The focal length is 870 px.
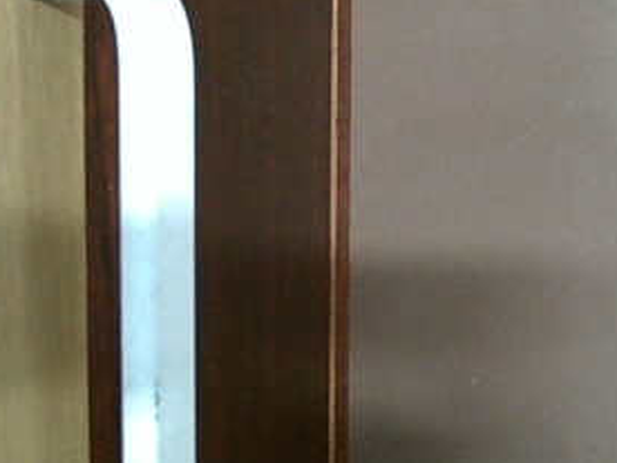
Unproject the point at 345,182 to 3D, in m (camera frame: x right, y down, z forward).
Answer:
(0.013, -0.017, 0.302)

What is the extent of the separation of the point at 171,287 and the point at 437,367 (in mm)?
158

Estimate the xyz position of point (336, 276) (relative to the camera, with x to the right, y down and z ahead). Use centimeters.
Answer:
(1.0, 1.5, 29.9)

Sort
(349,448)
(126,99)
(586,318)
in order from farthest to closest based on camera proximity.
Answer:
1. (349,448)
2. (586,318)
3. (126,99)

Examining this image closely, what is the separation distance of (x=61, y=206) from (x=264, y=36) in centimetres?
10.1

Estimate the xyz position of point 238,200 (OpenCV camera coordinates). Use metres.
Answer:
(-0.019, -0.009, 0.241)

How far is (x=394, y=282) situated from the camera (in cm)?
29.8

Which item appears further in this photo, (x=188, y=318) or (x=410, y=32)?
(x=410, y=32)

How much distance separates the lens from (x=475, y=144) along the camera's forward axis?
0.925 feet

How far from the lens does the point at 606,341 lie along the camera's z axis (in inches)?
10.45

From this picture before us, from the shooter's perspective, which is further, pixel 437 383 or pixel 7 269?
pixel 437 383

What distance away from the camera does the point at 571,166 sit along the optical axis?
0.268m

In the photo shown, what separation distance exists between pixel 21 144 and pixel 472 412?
0.596 feet

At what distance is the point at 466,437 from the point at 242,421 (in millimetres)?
84

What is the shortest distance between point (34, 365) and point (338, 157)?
0.497 feet

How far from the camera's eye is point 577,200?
26.7 cm

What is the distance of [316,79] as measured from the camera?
0.282 m

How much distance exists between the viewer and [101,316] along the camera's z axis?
18.5cm

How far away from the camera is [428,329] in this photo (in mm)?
294

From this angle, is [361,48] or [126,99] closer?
[126,99]

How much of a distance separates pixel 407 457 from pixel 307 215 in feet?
0.304

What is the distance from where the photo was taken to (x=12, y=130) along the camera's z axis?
0.529ft

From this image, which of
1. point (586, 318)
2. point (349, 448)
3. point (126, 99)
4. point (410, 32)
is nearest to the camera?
point (126, 99)
